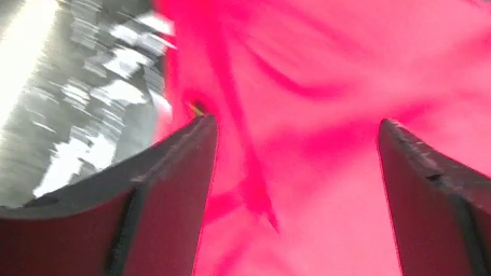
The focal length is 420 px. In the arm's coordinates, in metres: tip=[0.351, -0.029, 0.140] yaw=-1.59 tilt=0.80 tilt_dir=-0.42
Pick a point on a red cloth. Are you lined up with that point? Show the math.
Red cloth: at (309, 41)
Where the gripper would land if it went straight down: (222, 80)
Error right in the picture ≈ 0.060 m
Error up in the picture ≈ 0.024 m
Picture right, in the arm's axes = (cos(yaw), sin(yaw)) = (cos(-1.59), sin(-1.59)) = (-0.019, -1.000)
Picture up, in the arm's axes = (-sin(yaw), cos(yaw)) = (1.000, -0.019)
Move = error right · picture right + error up · picture up = 0.060 · (-0.019, -1.000) + 0.024 · (1.000, -0.019) = (0.023, -0.060) m
New position = tip + move = (0.351, -0.029) + (0.023, -0.060) = (0.374, -0.089) m
Distance to move = √(0.023² + (-0.060)²) = 0.064 m
Lined up (within 0.02 m)? 0.064 ≥ 0.02, so no
